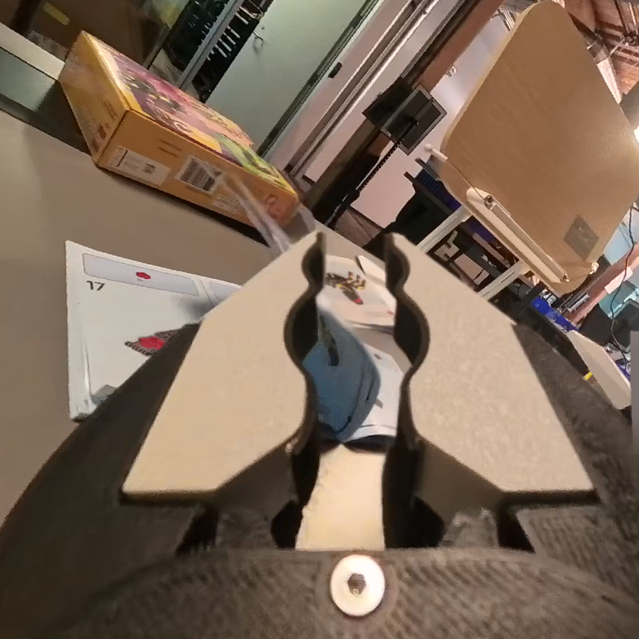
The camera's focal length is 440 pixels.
Operator: distance camera the spot at pixel (139, 442)
Use cm.
Robot: 7.5 centimeters
Operator: distance camera the spot at pixel (29, 391)
Use cm.
Robot: 15.3 centimeters
Operator: distance camera the spot at pixel (280, 439)
Use cm.
Robot: 7.3 centimeters
Operator: distance camera the spot at pixel (261, 240)
Use cm.
Robot: 39.9 centimeters
Operator: distance camera the spot at pixel (251, 4)
Use cm.
Robot: 427.1 centimeters
Operator: distance camera the spot at pixel (440, 214)
Use cm.
Robot: 268.9 centimeters
Operator: If I'm looking through this camera, how far away is the spot at pixel (549, 70)? Use cm.
Robot: 45.6 centimeters
Operator: Between the spot at pixel (549, 70) and the spot at pixel (261, 240), what's the distance? Use cm.
Robot: 38.0 centimeters
